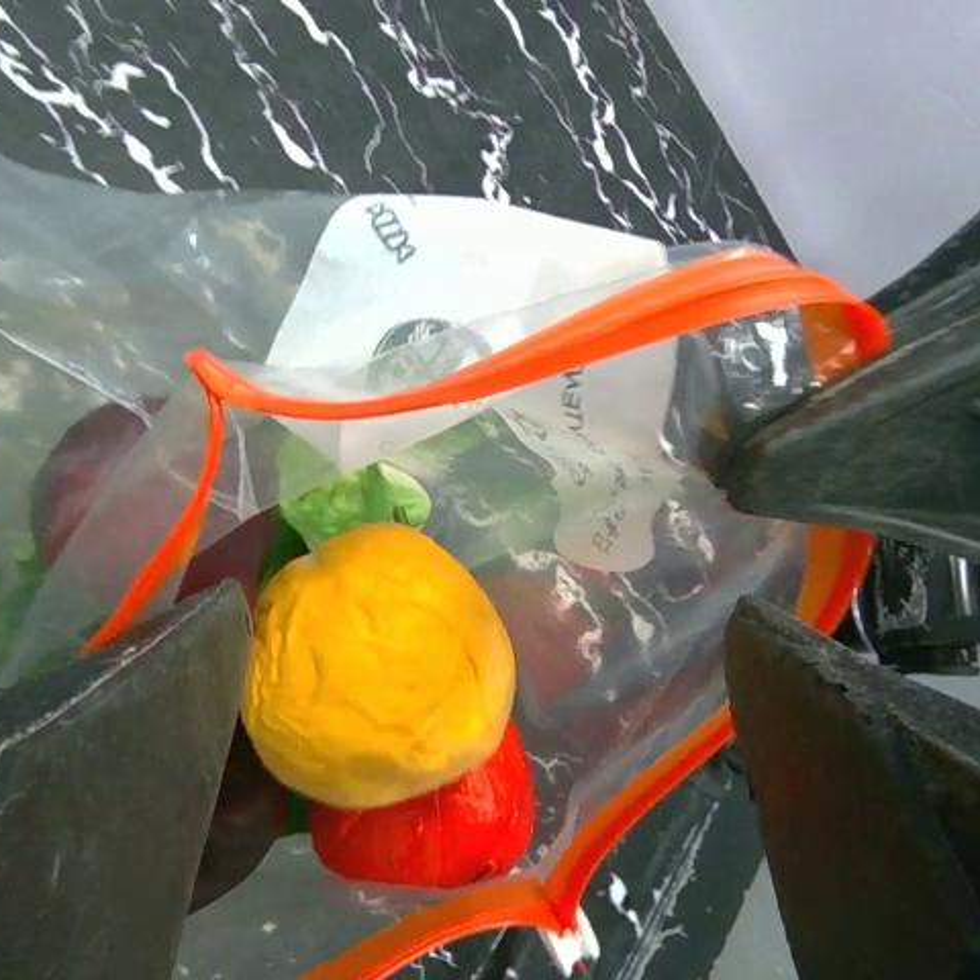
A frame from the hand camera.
- Determine whether the yellow ball is narrower than 4 inches. (Y/N)
- Y
- For this image, determine the depth of the yellow ball.
- About 6.7 inches
